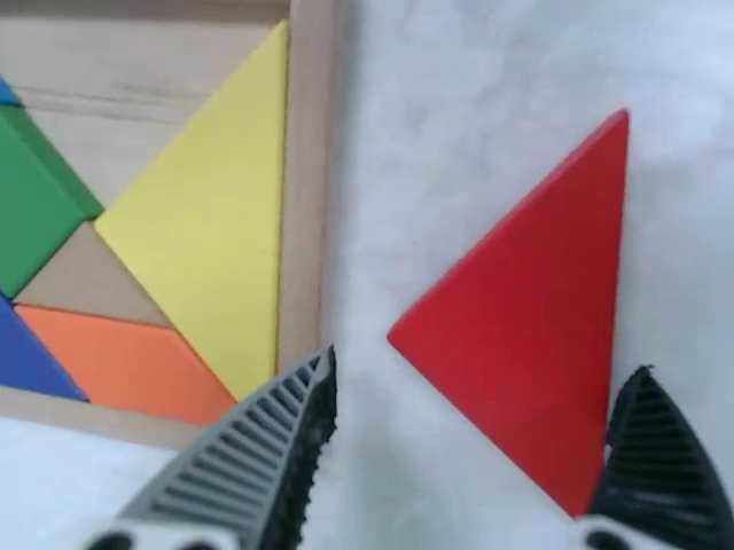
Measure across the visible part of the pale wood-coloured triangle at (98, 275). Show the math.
Physical span ≈ 2.1 cm
Opposite edges: (93, 314), (104, 242)
Span in pixels = √((104 - 93)² + (314 - 242)²) = 73 px
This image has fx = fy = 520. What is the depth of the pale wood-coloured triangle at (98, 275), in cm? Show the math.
Depth = focal length × physical span / span in pixels = 520 × 2.1 / 73 = 15.0 cm
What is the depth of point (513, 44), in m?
0.112
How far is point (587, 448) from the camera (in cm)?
12.5
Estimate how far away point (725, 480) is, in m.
0.121
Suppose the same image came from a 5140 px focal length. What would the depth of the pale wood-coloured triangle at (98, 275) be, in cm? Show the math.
Depth = focal length × physical span / span in pixels = 5140 × 2.1 / 73 = 147.9 cm
